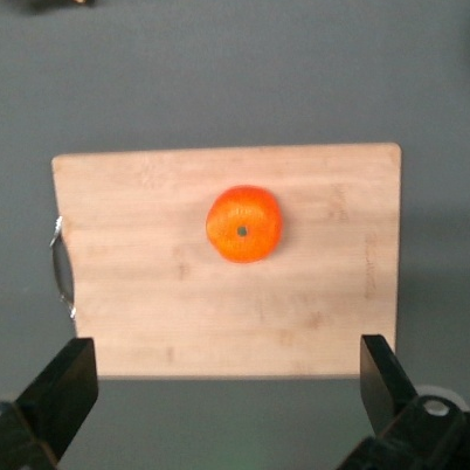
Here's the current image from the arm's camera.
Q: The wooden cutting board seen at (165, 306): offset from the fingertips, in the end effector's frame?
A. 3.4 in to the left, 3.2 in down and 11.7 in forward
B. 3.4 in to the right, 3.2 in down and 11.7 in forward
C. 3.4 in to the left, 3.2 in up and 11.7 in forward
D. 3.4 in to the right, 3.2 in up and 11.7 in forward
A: A. 3.4 in to the left, 3.2 in down and 11.7 in forward
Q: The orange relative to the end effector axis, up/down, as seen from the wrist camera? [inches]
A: 0.7 in up
